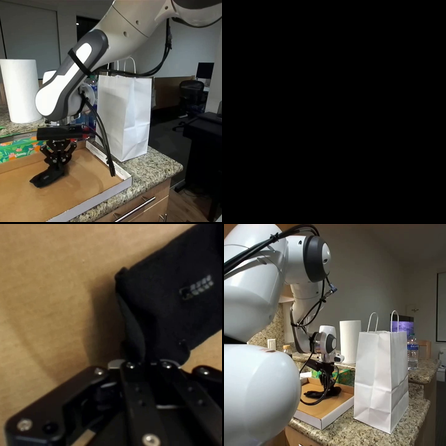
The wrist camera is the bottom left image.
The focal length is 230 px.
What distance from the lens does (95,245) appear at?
15.0 cm

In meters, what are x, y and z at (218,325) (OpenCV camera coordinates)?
(0.076, -0.007, 0.165)

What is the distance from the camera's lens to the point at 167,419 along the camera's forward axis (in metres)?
0.09

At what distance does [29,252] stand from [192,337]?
127 mm

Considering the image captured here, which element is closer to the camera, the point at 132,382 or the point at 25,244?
the point at 132,382

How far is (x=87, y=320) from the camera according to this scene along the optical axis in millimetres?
167

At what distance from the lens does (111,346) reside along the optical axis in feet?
0.58

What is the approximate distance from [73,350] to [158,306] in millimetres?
72

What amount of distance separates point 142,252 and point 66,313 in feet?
0.22

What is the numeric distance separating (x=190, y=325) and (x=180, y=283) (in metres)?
0.03

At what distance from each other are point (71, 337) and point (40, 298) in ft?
0.12

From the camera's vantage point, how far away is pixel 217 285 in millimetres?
157

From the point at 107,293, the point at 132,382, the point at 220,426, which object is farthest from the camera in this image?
the point at 107,293

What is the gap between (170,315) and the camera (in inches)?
6.19

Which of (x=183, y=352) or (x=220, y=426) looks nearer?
(x=220, y=426)

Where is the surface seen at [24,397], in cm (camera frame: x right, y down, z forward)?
(-7.3, 5.2, 18.4)

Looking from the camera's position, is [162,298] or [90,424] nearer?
[90,424]

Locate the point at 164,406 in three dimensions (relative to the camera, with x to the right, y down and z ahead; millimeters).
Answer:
(23, 31, 100)

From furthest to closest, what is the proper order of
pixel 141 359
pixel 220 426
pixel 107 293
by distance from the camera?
1. pixel 107 293
2. pixel 141 359
3. pixel 220 426

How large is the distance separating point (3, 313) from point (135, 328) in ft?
0.31

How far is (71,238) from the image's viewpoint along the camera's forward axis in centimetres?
14.7

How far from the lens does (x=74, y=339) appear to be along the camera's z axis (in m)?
0.17

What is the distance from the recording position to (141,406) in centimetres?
8.8
